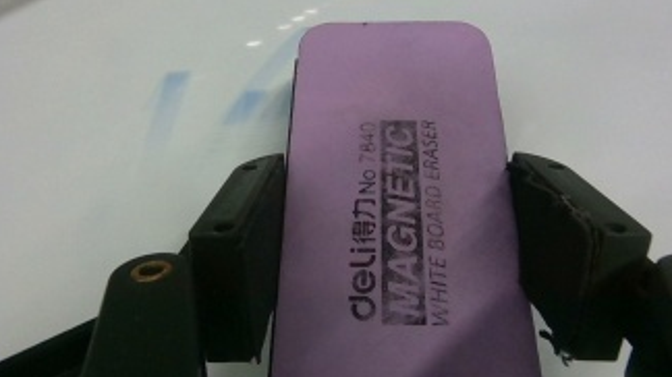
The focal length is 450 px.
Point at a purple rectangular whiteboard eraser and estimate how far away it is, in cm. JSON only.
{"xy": [405, 336], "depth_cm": 7.8}
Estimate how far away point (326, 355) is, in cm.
7.7
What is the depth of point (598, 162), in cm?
13.5
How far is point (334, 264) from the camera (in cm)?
8.4
